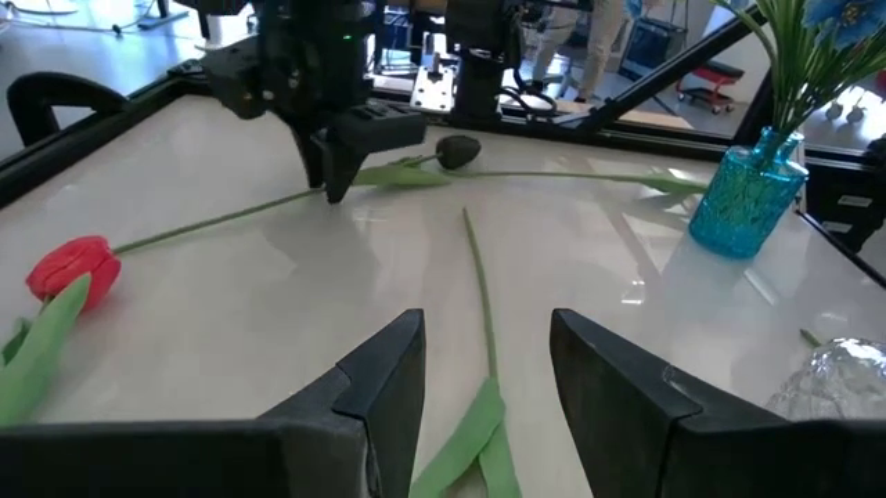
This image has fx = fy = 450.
the blue vase distance along gripper axis	26 cm
vertical error from the tool axis to the broad leaf at x=25, y=375, wrist view	Down 7 cm
fingertip-to-broad leaf at x=25, y=375 lateral offset	Left 21 cm
the green stem at x=133, y=246 left or right of hand	Left
the red tulip lateral offset from jaws	Left 21 cm
